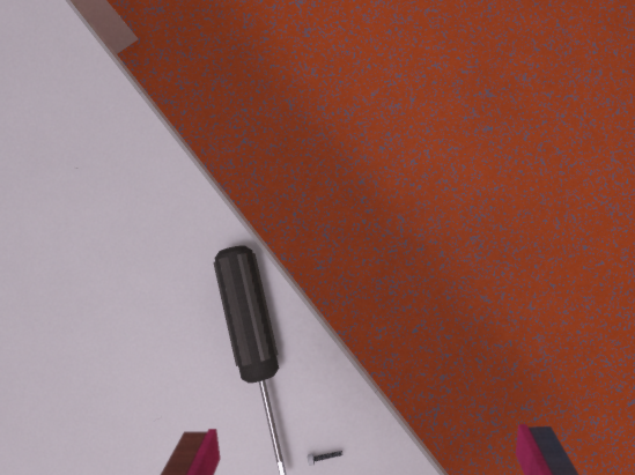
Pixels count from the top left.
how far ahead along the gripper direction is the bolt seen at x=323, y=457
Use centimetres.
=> 10.4 centimetres
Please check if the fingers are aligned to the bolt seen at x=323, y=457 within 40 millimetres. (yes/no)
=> no
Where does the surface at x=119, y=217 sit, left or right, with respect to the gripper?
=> left
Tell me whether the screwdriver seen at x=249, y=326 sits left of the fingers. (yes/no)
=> yes
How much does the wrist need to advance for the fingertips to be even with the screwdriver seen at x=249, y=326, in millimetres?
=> 114 millimetres
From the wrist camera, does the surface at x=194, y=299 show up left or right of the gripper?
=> left
